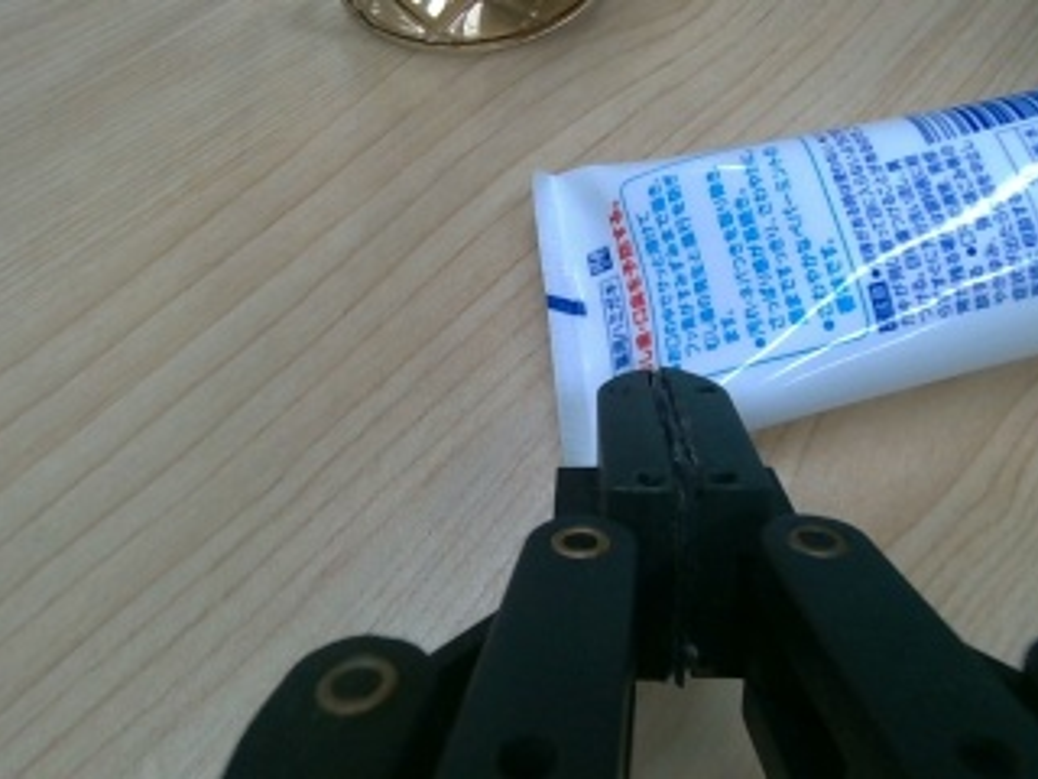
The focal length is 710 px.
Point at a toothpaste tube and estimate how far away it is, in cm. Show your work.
Location: (835, 267)
Edges: (892, 120), (940, 379)
Span in pixels = √((940 - 892)² + (379 - 120)²) = 263 px
Physical span ≈ 4.3 cm
Depth = focal length · physical span / span in pixels = 710 · 4.3 / 263 = 11.6 cm
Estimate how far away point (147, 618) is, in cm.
11.2
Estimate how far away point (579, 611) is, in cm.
6.2
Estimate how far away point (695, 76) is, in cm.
15.5
